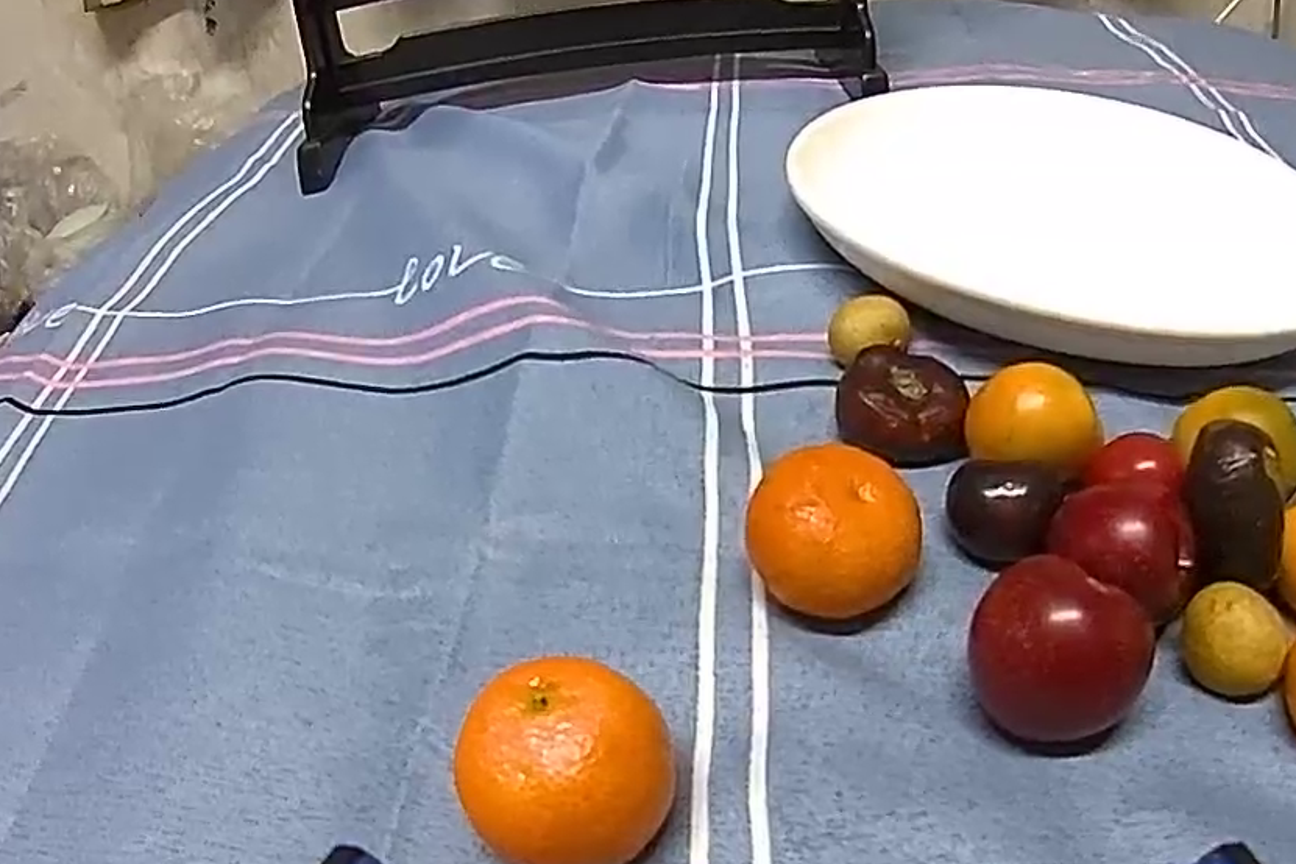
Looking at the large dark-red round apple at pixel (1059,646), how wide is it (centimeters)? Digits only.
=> 4.0
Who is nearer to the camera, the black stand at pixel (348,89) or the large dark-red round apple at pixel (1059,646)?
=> large dark-red round apple
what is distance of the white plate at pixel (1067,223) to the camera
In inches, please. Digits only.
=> 15.4
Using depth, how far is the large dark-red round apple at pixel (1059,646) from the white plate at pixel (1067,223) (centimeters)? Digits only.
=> 26.9
